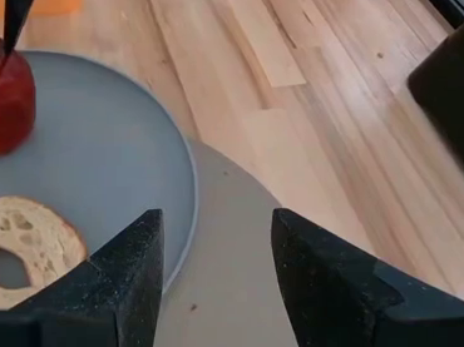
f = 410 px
pre-approach gripper alignment for the round placemat @ [250, 227]:
4.3 centimetres to the right, 11.5 centimetres down
lateral gap from the gripper to the grey plate @ [110, 164]:
7.0 centimetres to the left
tool tip to the round placemat @ [250, 227] along axis:
19.1 centimetres
